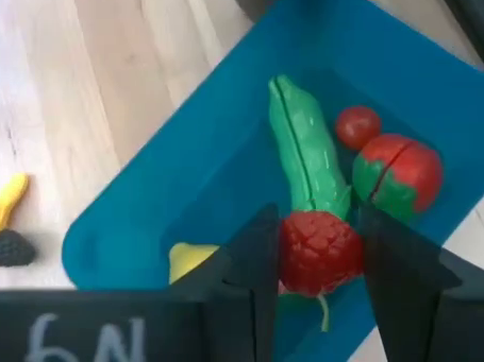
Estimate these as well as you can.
Suppose a tracker confused the two and placed the strawberry located at (399, 178) at the green cucumber's location. In the image, is its error toward the right or left? Return JSON. -> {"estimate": "left"}
From the camera's view, is the claim 'the strawberry located at (399, 178) is not left of the green cucumber' mistaken? Return JSON. -> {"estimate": "no"}
Is the sign of range_to(the green cucumber) minus range_to(the red raspberry) negative or positive? Return JSON. -> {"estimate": "positive"}
Does a band rising from the image's bottom edge touch the green cucumber before it touches the red raspberry? Return JSON. -> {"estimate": "no"}
